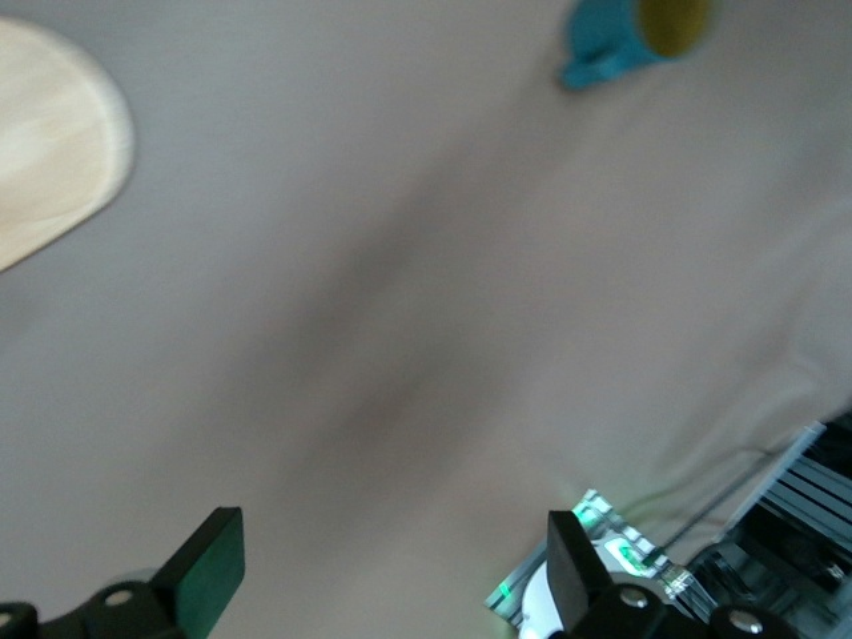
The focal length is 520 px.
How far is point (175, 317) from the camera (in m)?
0.428
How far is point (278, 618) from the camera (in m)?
0.543
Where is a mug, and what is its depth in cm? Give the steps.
Location: (617, 36)
Opposite edges: (569, 44), (695, 44)
Size in the image = 695 - 569 = 126 px
True size ≈ 10.4 cm
Depth = focal length · true size / size in the image = 520 · 10.4 / 126 = 42.9 cm
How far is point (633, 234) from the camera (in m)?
0.554
